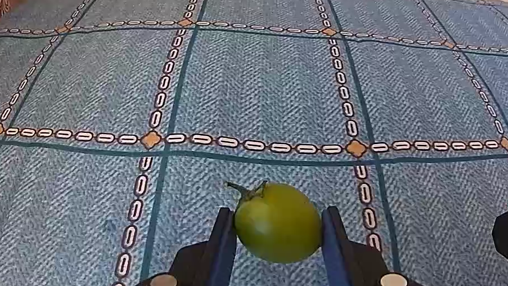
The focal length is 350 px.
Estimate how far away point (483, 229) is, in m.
0.18
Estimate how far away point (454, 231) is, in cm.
17.8
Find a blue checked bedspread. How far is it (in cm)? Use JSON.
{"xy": [86, 137], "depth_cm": 19.8}
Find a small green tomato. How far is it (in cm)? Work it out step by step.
Pixel: (277, 223)
Opposite edges: (234, 223), (320, 220)
Size in pixels = sqrt((320 - 234)^2 + (223 - 220)^2) = 86 px
Actual size ≈ 2.9 cm
Distance = focal length * actual size / size in pixels = 350 * 2.9 / 86 = 11.8 cm
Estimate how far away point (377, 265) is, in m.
0.09
